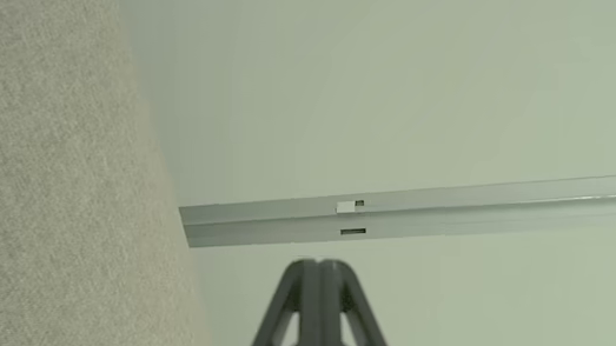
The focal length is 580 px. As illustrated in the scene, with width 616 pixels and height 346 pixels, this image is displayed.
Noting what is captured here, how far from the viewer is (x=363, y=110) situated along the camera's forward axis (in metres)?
0.71

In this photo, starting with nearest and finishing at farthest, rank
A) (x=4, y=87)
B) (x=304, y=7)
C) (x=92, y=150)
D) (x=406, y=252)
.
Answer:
(x=4, y=87) → (x=92, y=150) → (x=304, y=7) → (x=406, y=252)

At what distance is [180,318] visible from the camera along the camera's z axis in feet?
1.33

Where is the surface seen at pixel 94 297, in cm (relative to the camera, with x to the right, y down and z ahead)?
(-10.7, 6.2, 28.0)

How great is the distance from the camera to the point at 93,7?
1.077ft

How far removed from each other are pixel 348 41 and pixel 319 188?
7.58 inches

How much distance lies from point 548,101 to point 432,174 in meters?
0.16

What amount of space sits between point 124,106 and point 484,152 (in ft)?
1.61

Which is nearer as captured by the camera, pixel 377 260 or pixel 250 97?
pixel 250 97

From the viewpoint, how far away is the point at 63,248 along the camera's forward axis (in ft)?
0.84

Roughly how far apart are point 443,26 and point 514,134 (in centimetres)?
15.8

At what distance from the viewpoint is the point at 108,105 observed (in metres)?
0.33

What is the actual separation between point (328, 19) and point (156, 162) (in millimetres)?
330

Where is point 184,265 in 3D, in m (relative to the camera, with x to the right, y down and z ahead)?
(-0.095, 0.071, 0.440)

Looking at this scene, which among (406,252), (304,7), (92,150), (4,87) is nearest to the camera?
(4,87)

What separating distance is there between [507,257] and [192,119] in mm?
458

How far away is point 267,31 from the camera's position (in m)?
0.68

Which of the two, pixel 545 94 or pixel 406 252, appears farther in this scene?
pixel 406 252

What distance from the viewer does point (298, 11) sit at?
66.4 centimetres

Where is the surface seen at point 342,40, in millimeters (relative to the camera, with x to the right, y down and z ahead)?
(40, -150, 675)

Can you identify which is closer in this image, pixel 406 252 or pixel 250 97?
pixel 250 97

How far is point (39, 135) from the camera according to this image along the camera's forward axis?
0.25m

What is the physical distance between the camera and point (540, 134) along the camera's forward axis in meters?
0.70
